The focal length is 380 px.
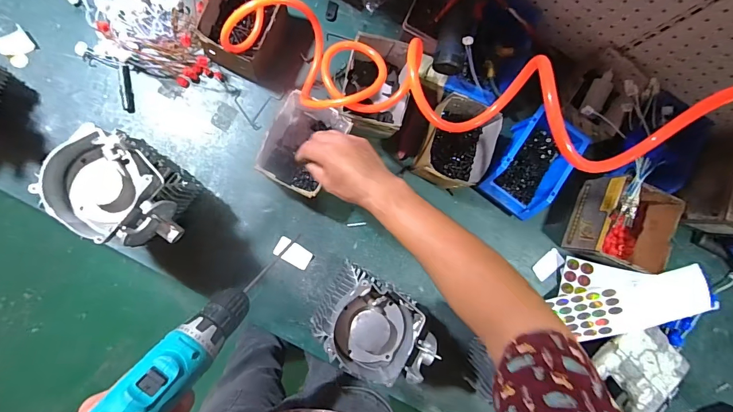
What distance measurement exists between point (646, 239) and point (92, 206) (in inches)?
35.96

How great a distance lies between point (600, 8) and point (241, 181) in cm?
67.3

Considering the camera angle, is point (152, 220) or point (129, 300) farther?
point (129, 300)

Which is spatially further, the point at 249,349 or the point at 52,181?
the point at 249,349

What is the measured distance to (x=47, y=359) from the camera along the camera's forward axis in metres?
1.24

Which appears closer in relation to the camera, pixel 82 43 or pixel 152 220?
pixel 152 220

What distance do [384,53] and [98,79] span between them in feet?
1.60

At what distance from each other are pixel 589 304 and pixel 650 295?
0.10m

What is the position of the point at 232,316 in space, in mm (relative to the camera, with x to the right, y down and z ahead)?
(-141, 116, 396)

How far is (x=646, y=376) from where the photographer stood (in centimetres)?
71.3

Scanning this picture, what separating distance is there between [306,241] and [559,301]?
0.51m

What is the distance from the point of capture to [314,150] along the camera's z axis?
51.3 centimetres

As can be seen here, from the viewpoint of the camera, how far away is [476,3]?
621 mm

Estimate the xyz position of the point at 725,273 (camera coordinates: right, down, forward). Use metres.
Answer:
(0.777, 0.147, 0.814)

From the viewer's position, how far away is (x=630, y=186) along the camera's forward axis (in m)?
0.66

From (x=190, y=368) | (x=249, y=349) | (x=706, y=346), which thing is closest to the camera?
(x=190, y=368)

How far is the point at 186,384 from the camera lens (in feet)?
1.14

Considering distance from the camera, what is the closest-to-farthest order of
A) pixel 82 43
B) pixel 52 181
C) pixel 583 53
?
1. pixel 52 181
2. pixel 82 43
3. pixel 583 53

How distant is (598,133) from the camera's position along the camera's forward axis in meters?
0.69

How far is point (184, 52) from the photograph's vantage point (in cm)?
63.5

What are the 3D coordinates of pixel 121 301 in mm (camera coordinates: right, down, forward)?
(-848, 330, 1300)

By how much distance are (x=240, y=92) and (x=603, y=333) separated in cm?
81.9

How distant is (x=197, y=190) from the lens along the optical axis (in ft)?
2.05
